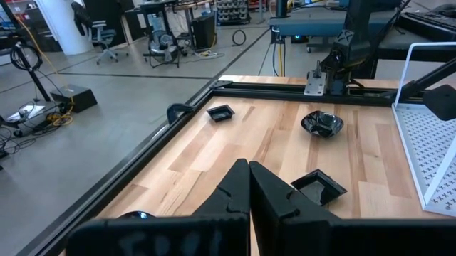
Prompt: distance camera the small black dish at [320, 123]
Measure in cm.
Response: Looks like 50.1 centimeters.

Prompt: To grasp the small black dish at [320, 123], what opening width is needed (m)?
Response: Close to 0.081 meters.

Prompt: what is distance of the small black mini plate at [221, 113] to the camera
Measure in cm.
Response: 62.3 centimeters.

